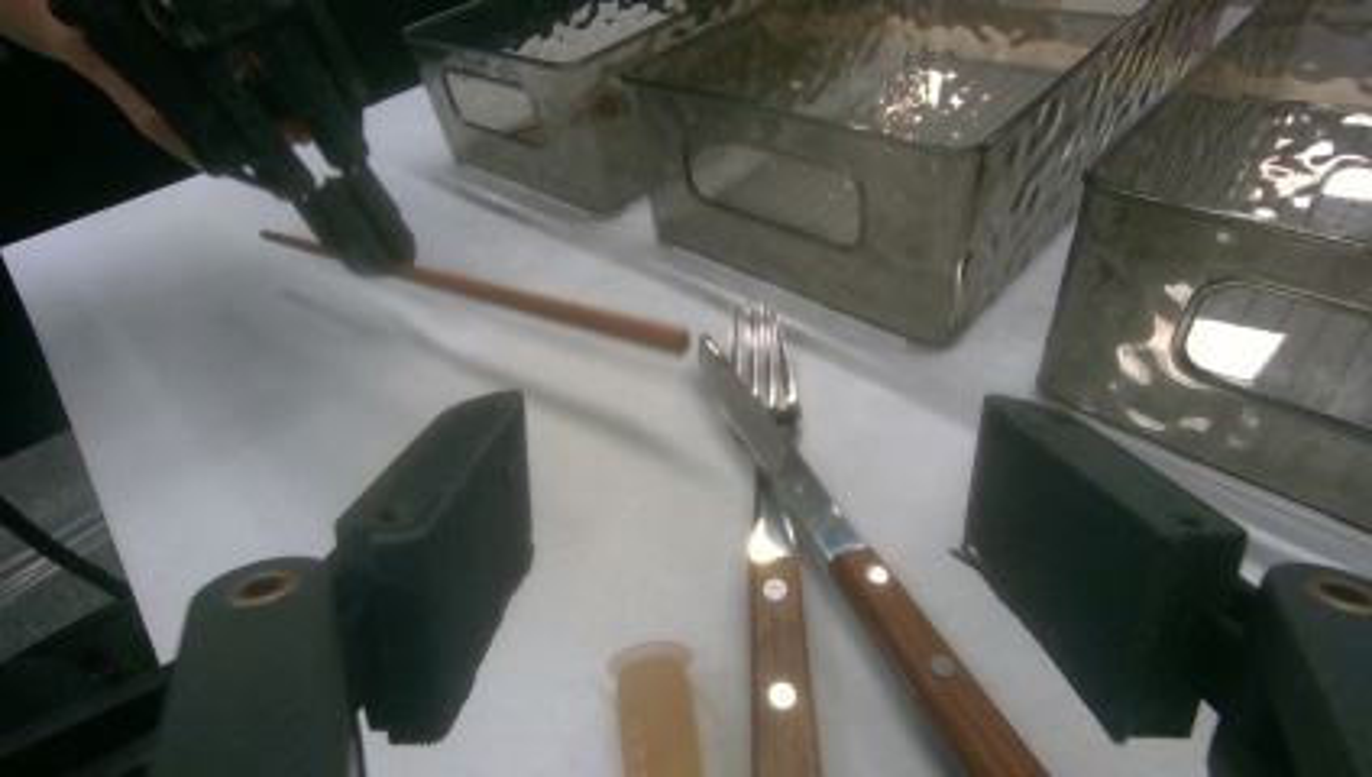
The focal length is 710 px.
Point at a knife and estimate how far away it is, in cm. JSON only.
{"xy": [988, 746], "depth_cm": 14.6}
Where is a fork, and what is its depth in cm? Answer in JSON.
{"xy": [784, 697], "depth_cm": 16.0}
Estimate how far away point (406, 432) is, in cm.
26.2
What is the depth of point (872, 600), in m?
0.17
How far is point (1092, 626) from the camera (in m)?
0.08
